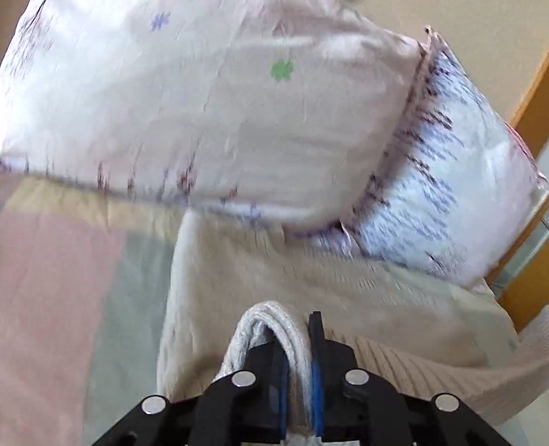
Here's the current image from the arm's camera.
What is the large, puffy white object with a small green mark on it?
It appears to be a pillow or cushion.
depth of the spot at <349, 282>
35.9 cm.
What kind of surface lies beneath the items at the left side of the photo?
A fabric surface with muted colored stripes
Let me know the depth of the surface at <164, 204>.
30.5 cm.
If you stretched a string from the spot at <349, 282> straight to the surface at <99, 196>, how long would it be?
31.7 cm.
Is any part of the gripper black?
Yes, the gripper has black parts.
